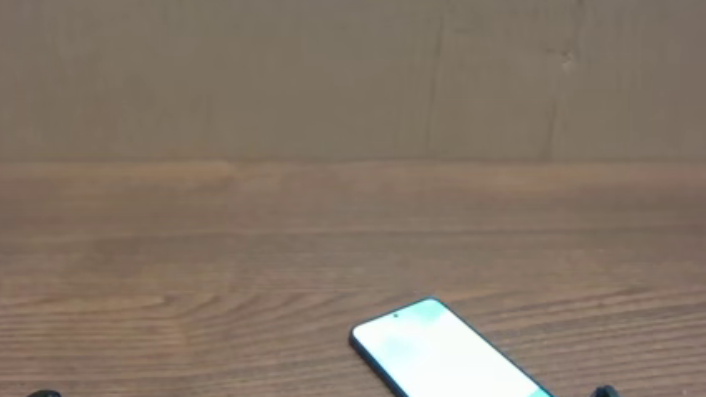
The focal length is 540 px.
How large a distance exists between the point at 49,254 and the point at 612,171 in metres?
0.591

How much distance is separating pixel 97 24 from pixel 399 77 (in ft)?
1.042

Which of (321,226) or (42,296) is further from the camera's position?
(321,226)

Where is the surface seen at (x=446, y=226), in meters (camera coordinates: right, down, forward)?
(0.086, 0.027, 0.502)

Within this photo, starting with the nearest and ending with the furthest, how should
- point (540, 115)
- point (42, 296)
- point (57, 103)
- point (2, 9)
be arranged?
point (42, 296), point (2, 9), point (57, 103), point (540, 115)

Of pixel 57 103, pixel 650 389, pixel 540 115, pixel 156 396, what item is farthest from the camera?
pixel 540 115

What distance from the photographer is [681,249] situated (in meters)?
0.484

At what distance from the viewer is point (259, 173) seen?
1.938 ft

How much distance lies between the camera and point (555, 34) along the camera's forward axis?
598mm

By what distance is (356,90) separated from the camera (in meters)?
0.602

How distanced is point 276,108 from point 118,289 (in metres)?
0.282

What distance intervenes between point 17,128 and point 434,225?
0.464 m

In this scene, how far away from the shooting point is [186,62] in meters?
0.571

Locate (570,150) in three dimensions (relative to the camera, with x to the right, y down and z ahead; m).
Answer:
(0.260, -0.057, 0.658)

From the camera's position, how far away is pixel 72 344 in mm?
341

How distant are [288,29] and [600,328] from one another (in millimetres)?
406

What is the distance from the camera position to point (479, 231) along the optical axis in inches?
19.63

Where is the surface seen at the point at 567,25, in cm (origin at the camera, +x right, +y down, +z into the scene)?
(22.9, -18.5, 59.6)

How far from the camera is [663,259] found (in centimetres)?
46.8

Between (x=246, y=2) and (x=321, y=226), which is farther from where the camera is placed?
(x=246, y=2)

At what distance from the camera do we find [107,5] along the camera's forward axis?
0.540 meters

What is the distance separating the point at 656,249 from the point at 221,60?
45.9 cm

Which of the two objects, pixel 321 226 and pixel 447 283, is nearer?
pixel 447 283
